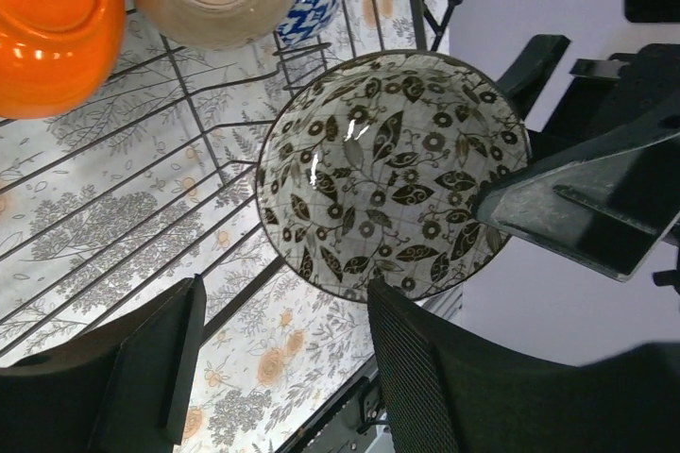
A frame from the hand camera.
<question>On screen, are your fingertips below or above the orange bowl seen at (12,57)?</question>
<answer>below</answer>
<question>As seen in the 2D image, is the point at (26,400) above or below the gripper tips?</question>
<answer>below</answer>
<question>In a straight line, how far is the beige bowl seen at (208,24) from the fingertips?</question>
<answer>around 15.4 centimetres</answer>
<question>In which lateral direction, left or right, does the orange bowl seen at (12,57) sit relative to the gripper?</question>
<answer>left</answer>
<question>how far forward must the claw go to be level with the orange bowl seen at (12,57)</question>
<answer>around 8.9 centimetres</answer>
